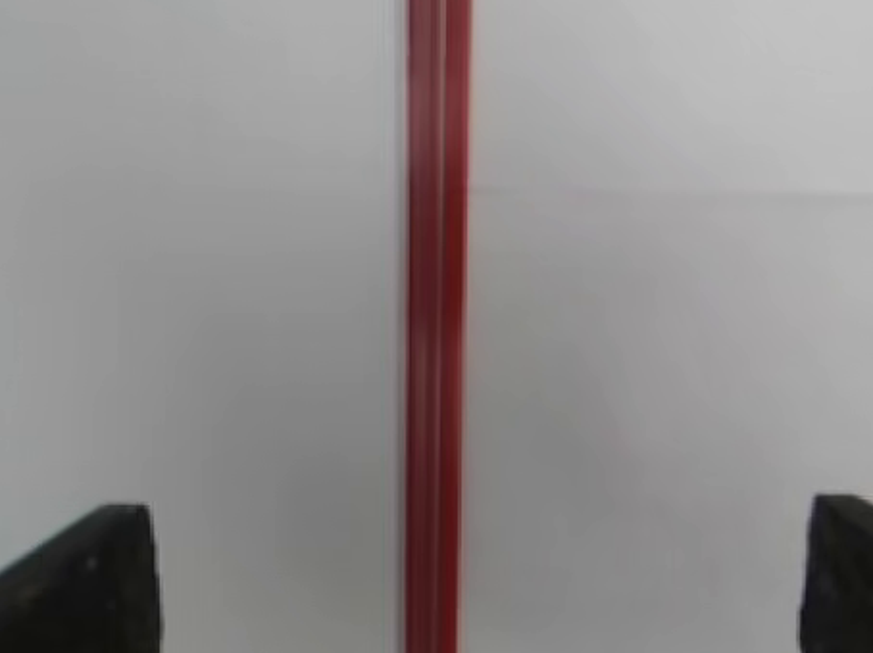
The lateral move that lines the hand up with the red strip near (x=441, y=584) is 7 mm left.
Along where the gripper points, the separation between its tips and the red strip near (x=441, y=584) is 59 mm.
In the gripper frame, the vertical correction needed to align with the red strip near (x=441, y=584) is 45 mm down.
